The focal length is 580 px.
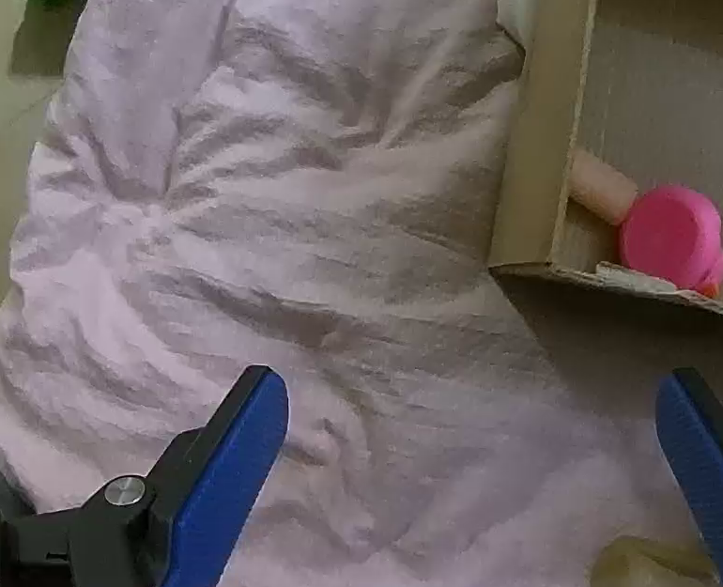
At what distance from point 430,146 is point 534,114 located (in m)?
0.072

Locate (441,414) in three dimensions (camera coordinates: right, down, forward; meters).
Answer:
(0.027, 0.043, 0.201)

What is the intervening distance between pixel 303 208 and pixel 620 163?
0.453 ft

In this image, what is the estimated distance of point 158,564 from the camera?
7.4 cm

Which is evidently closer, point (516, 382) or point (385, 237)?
point (516, 382)

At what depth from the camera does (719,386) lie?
208 mm

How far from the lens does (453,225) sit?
229 millimetres

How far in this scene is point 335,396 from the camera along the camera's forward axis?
0.212m

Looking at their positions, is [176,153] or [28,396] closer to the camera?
[28,396]

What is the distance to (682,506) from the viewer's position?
0.637 feet

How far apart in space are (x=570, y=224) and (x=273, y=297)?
0.412 feet

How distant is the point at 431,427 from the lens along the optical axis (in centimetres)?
20.0

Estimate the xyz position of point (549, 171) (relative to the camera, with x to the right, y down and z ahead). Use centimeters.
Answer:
(5.0, -3.3, 14.7)

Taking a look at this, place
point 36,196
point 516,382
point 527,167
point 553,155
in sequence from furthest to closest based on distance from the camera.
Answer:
point 36,196
point 516,382
point 527,167
point 553,155

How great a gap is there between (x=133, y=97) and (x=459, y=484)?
22.7 cm

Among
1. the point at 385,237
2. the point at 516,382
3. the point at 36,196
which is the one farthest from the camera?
the point at 36,196

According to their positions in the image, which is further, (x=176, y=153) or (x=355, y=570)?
(x=176, y=153)

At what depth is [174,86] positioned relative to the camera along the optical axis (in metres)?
0.262

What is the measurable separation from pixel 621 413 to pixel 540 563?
66 millimetres

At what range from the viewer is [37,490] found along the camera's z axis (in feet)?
0.642

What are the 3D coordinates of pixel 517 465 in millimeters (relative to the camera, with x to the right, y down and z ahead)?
(54, 63, 197)

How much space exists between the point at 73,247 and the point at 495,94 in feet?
0.698

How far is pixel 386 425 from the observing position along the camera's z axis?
7.99 inches
